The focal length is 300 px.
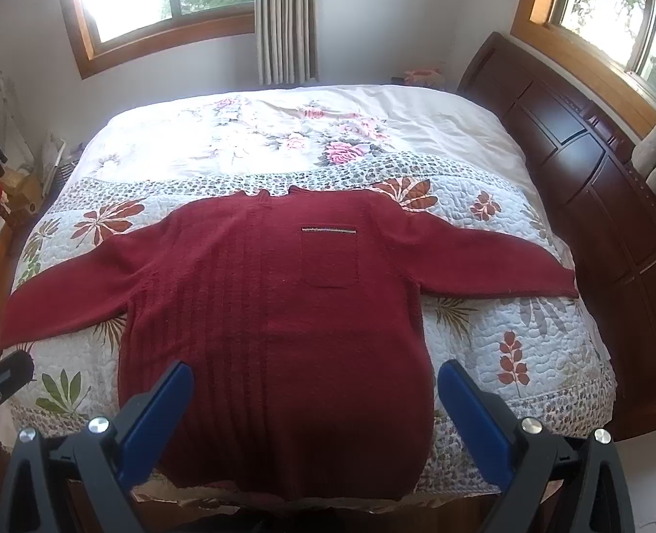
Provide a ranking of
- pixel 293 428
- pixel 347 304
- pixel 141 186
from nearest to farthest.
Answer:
pixel 293 428
pixel 347 304
pixel 141 186

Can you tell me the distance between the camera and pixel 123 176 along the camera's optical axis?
924 millimetres

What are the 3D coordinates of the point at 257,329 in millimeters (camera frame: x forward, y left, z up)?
(375, 93, -82)

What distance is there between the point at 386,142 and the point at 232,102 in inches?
28.74

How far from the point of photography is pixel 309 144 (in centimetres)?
97.8

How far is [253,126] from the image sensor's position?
3.435 feet

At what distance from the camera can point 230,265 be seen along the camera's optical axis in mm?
419

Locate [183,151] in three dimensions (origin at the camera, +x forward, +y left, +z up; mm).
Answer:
(981, 545, 448)

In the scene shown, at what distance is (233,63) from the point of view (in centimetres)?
157.3

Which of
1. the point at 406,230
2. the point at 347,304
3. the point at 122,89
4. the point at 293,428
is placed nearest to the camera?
the point at 293,428

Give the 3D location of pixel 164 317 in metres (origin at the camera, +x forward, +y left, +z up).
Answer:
(0.376, 0.234, -0.072)

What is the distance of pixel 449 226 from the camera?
0.545 meters

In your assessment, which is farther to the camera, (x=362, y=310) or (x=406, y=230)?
(x=406, y=230)

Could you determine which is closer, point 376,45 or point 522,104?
point 522,104

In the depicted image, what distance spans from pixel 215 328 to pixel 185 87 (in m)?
2.016

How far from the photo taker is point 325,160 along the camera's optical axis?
91.2 centimetres

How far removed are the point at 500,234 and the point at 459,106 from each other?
2.610 feet

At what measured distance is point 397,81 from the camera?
5.744 ft

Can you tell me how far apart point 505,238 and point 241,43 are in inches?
75.24

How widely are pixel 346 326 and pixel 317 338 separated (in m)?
0.046

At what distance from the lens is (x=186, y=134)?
1.047m

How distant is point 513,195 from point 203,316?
0.728 metres

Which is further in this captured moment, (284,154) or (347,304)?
(284,154)
